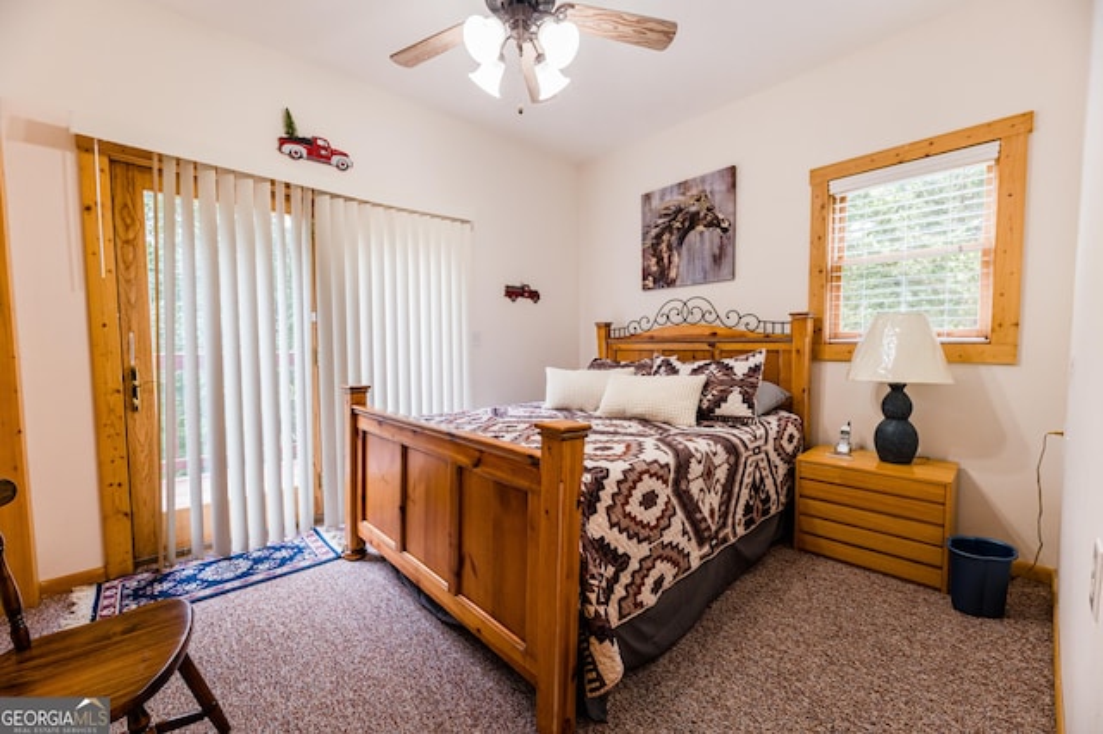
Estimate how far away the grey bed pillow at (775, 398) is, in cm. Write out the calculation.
Endpoints: (755, 397), (791, 397)
True size ≈ 22.4 cm
Size in the image = 791 − 755 = 36 px
Focal length ≈ 450 px
Depth = focal length × true size ÷ size in the image = 450 × 22.4 ÷ 36 = 280.0 cm
